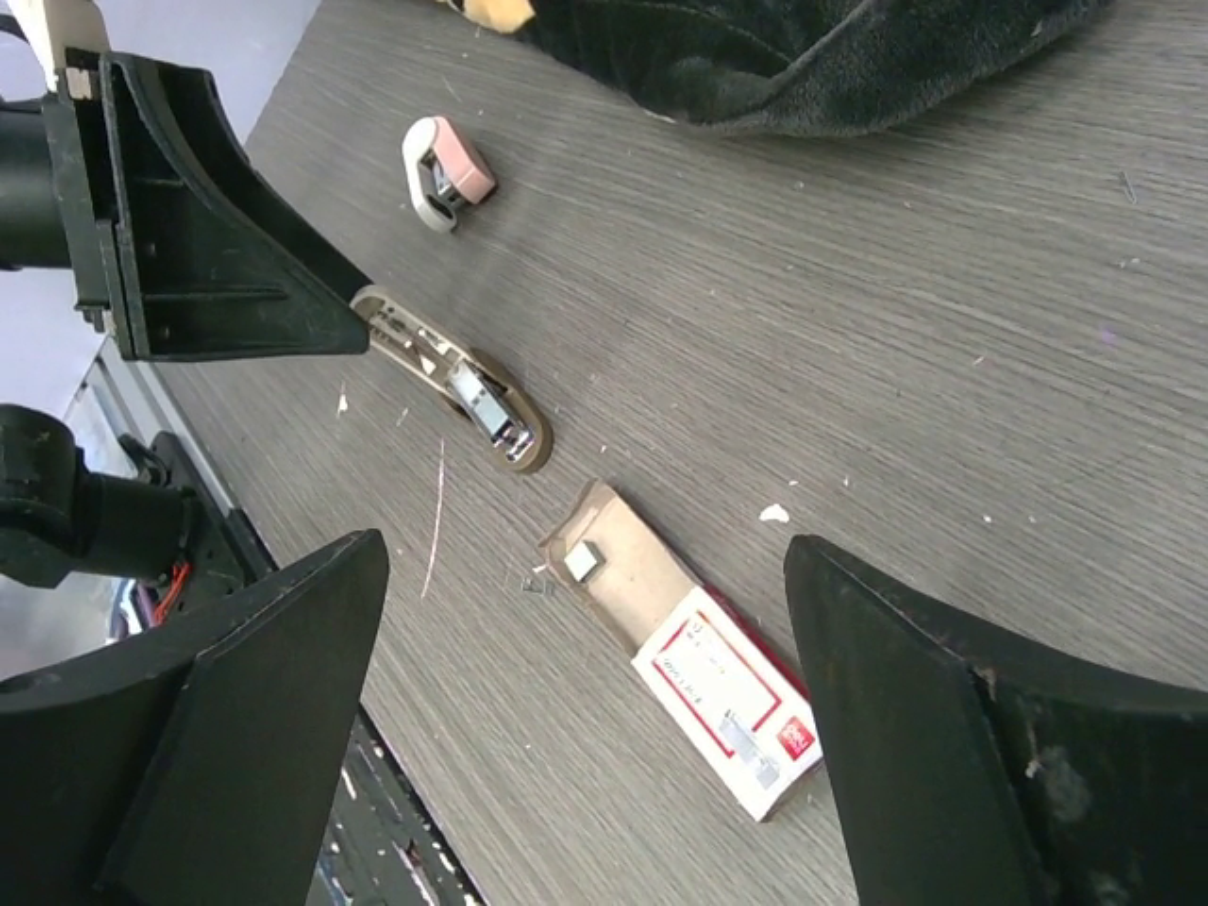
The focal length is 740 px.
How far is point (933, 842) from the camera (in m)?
0.087
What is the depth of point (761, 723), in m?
0.234
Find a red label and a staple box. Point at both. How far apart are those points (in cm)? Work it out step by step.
Red label: pixel (795, 737), depth ≈ 22.6 cm
Staple box: pixel (744, 716), depth ≈ 23.8 cm
Difference across the image ≈ 1.4 cm
Depth difference = 23.8 - 22.6 = 1.2 cm
Straight-line distance = √(difference across the image² + depth difference²) = √(1.4² + 1.2²) = 1.8 cm
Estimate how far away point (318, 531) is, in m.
0.419
